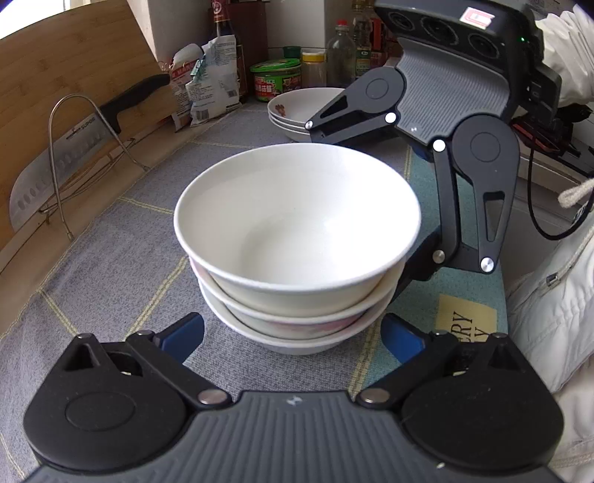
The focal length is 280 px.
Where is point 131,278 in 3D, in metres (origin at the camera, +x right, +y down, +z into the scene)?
(-0.137, 0.025, 0.205)

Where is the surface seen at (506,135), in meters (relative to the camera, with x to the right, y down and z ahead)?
(0.115, -0.061, 0.107)

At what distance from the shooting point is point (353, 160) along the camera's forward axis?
0.494ft

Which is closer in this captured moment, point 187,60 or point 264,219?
point 264,219

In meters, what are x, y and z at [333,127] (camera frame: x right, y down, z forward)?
(0.030, -0.092, 0.196)

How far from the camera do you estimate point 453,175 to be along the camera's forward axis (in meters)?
0.132

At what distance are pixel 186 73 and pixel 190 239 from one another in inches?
18.05

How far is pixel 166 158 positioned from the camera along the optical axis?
1.155ft

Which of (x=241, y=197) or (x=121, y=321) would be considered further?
(x=121, y=321)

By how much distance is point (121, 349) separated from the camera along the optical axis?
3.35 inches

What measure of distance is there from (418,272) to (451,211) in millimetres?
39

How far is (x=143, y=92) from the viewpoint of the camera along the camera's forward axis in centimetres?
29.5

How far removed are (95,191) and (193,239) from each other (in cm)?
31.1

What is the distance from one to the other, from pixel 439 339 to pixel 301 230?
0.100 meters

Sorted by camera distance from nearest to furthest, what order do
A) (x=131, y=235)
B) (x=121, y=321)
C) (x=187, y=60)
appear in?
(x=121, y=321) < (x=131, y=235) < (x=187, y=60)

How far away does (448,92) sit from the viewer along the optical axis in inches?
5.11

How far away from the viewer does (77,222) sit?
0.868 ft

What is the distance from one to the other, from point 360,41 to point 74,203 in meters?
0.692

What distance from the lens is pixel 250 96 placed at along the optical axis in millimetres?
537

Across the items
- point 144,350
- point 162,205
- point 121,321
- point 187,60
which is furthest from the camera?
point 187,60

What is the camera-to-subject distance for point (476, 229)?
23.3 cm

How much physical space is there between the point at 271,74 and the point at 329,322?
50.5 cm

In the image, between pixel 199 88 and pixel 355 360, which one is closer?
pixel 355 360
